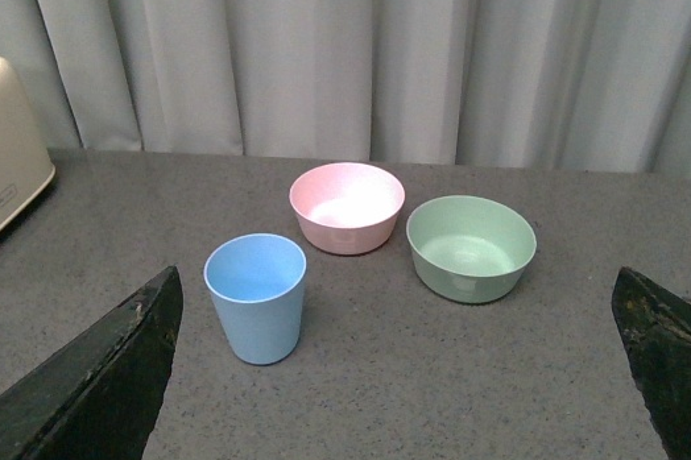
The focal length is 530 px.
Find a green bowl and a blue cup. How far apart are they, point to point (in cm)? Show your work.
Green bowl: pixel (472, 245), depth ≈ 53.8 cm
Blue cup: pixel (253, 274), depth ≈ 43.4 cm
Difference across the image ≈ 20.7 cm
Depth difference = 53.8 - 43.4 = 10.4 cm
Distance = sqrt(difference across the image^2 + depth difference^2) = sqrt(20.7^2 + 10.4^2) = 23.2 cm
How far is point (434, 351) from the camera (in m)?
0.429
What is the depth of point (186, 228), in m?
0.572
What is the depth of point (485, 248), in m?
0.531
